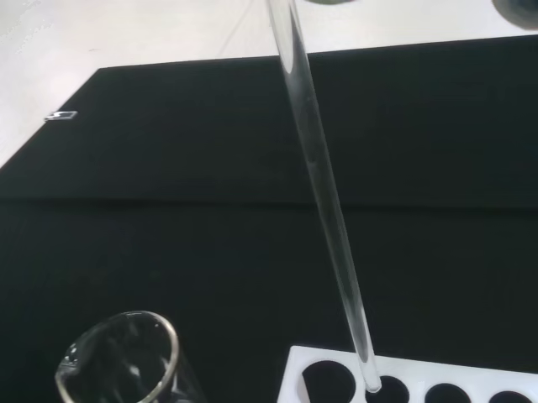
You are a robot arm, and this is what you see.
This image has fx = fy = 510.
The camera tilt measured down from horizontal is 39 deg.
